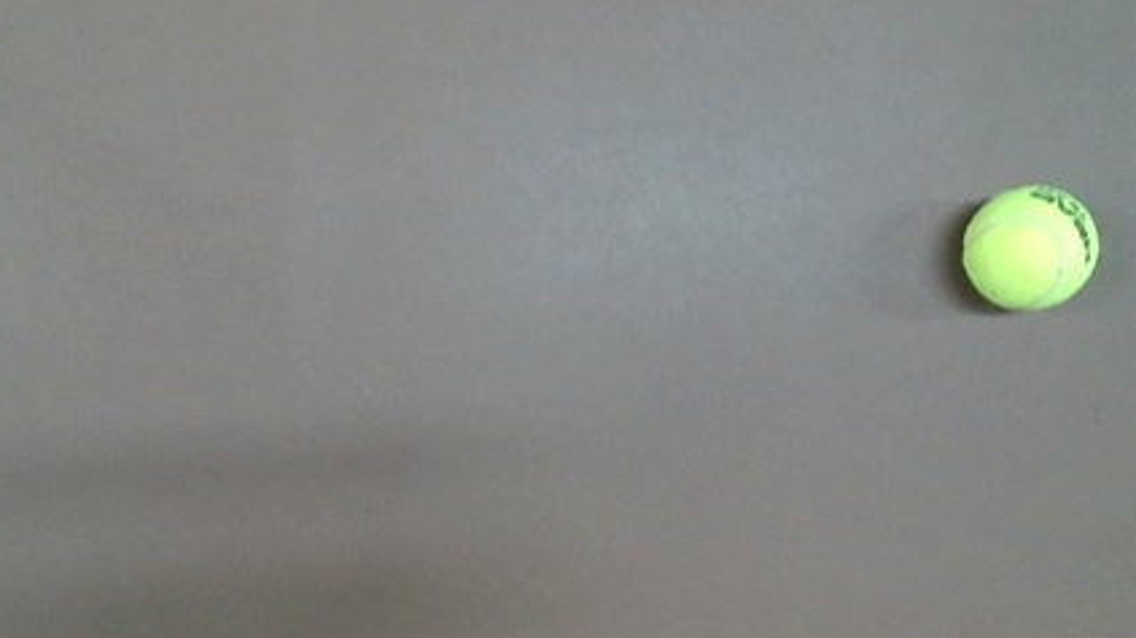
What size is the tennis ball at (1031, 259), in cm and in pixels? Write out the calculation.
Actual span: about 6.5 cm
Opposite edges: (1031, 187), (1031, 308)
Span in pixels = 308 - 187 = 121 px
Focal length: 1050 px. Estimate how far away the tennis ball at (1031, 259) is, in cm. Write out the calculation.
Depth = focal length * actual span / span in pixels = 1050 * 6.5 / 121 = 56.4 cm
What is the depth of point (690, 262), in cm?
60.3
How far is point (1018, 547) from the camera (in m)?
0.622
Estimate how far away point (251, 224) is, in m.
0.600
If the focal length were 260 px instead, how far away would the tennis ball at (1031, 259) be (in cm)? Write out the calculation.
Depth = focal length * actual span / span in pixels = 260 * 6.5 / 121 = 14.0 cm
